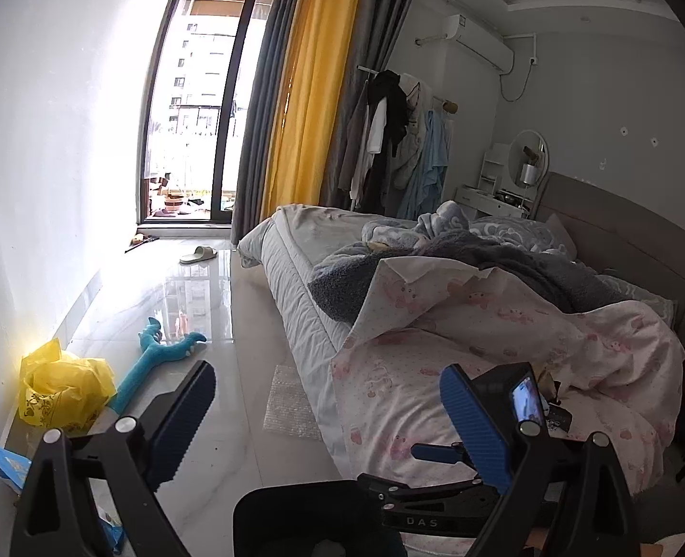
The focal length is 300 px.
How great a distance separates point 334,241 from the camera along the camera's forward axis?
851 millimetres

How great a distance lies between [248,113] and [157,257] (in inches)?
41.23

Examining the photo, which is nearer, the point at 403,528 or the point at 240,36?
the point at 403,528

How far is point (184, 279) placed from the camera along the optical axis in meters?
1.368

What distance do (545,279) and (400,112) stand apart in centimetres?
159.7

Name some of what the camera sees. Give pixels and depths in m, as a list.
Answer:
- bin [271,512]: 0.332 m

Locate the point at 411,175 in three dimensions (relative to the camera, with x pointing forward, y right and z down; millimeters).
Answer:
(2140, 540, -795)

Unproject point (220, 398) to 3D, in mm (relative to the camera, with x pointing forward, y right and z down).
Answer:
(778, -364, 360)

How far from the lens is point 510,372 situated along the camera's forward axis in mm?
158

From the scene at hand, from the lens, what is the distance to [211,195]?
6.615 feet

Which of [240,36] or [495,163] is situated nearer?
[240,36]

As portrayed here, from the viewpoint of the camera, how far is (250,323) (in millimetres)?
1166

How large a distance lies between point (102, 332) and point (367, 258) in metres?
1.071

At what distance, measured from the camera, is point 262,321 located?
1.197 metres

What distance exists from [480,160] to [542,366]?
2.629 metres

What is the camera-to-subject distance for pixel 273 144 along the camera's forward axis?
5.599 ft

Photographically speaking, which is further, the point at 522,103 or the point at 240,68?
the point at 522,103

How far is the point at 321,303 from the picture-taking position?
1.694ft
